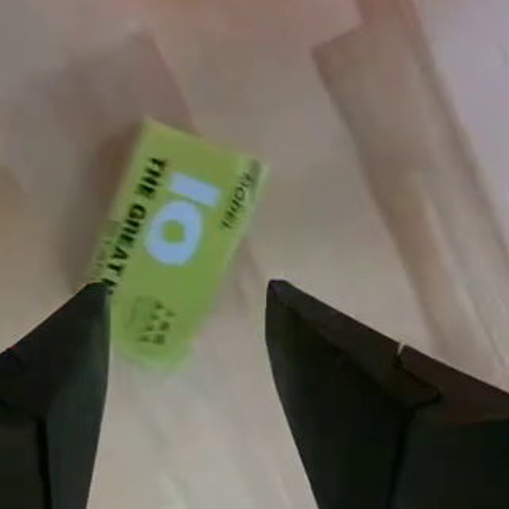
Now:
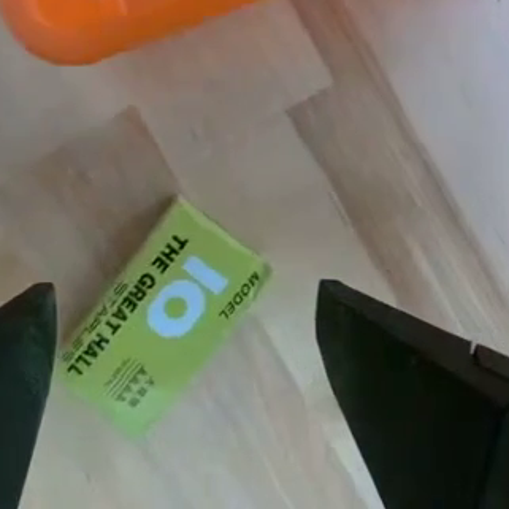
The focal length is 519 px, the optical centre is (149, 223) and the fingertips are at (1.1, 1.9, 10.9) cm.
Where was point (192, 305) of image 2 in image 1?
[189, 225]
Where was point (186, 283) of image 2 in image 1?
[177, 203]
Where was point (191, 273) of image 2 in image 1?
[179, 192]
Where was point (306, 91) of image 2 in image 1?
[333, 30]
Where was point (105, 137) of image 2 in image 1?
[116, 58]
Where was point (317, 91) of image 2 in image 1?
[345, 31]
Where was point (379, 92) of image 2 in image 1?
[410, 38]
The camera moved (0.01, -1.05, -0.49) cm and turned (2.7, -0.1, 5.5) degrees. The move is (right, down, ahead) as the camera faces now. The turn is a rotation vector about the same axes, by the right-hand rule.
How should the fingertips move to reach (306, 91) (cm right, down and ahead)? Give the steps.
In image 1: (333, 30)
Lens distortion: small
With the camera's turn undone = (333, 30) rotated by (-2.7, 0.1, -5.5) degrees = (313, 41)
Disparity in y = 41 - 91 = -50 px
Pixels from centre = 41 - 223 = -182 px
Depth = (focal length × move down - pixels from centre × move ahead) / disparity = (519 × (-1.05) - (-182) × (-0.49)) / (-50) = (-544.95 - 89.18) / (-50) = -634.13 / (-50) = 12.7 cm
Right of the camera = (x - centre x) × depth / focal length = (306 - 149) × 12.7 / 519 = 3.8 cm
Down from the camera = (y - centre y) × depth / focal length = (91 - 223) × 12.7 / 519 = -3.2 cm
From the fingertips = (right, down, depth) - fingertips = (3.8, -3.2, 12.7) - (1.1, 1.9, 10.9) = (2.7, -5.1, 1.8) cm
Would the fingertips close on that exact spot? no
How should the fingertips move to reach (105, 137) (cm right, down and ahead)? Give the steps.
In image 1: (116, 58)
Lens distortion: small
With the camera's turn undone = (116, 58) rotated by (-2.7, 0.1, -5.5) degrees = (103, 88)
Disparity in y = 88 - 137 = -49 px
Pixels from centre = 88 - 223 = -135 px
Depth = (focal length × move down - pixels from centre × move ahead) / disparity = (519 × (-1.05) - (-135) × (-0.49)) / (-49) = (-544.95 - 66.15) / (-49) = -611.1 / (-49) = 12.5 cm
Right of the camera = (x - centre x) × depth / focal length = (105 - 149) × 12.5 / 519 = -1.1 cm
Down from the camera = (y - centre y) × depth / focal length = (137 - 223) × 12.5 / 519 = -2.1 cm
From the fingertips = (right, down, depth) - fingertips = (-1.1, -2.1, 12.5) - (1.1, 1.9, 10.9) = (-2.2, -4.0, 1.6) cm
Would the fingertips close on that exact spot? no
